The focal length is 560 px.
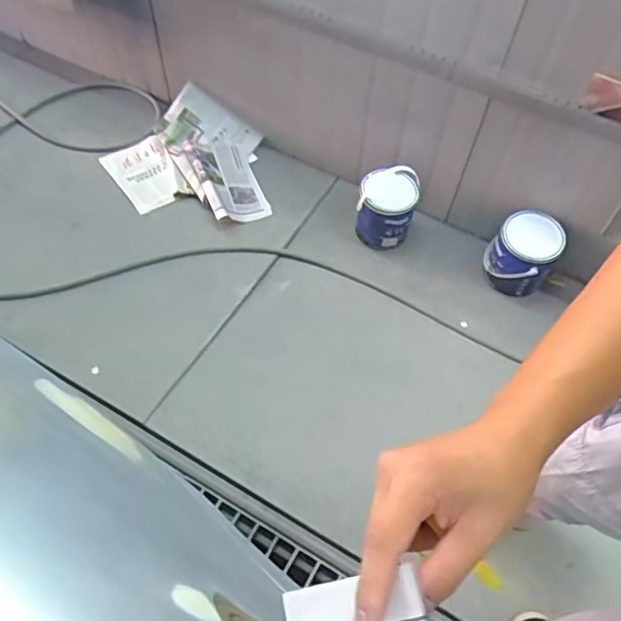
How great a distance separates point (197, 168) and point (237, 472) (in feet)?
2.747

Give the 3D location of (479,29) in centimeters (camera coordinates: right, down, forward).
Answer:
(34.4, -56.9, 113.6)

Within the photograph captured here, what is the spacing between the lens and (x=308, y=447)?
3.822 feet

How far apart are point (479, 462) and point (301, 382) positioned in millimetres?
909

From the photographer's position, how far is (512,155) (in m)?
1.296

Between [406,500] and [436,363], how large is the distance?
100.6 cm

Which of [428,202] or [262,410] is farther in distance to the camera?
[428,202]

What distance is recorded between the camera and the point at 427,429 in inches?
47.85

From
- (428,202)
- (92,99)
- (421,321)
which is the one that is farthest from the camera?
(92,99)

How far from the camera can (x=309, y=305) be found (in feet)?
4.427

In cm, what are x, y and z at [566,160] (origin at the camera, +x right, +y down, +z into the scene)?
(56.3, -33.0, 123.2)

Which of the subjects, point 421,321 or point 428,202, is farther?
point 428,202

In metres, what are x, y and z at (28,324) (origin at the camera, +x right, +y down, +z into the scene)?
(-0.673, 0.033, 1.340)

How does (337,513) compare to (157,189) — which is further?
(157,189)

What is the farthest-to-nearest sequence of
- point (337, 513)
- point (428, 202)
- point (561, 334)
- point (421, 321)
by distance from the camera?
point (428, 202), point (421, 321), point (337, 513), point (561, 334)

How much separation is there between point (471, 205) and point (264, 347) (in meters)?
0.661

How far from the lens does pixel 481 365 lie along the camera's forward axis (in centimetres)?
126.8

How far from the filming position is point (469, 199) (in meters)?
1.453

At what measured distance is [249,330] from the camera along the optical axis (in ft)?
4.198

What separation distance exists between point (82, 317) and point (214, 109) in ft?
2.452

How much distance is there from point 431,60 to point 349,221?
0.468 metres

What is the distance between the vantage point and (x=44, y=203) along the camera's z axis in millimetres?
1430

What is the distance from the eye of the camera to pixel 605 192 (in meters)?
1.290
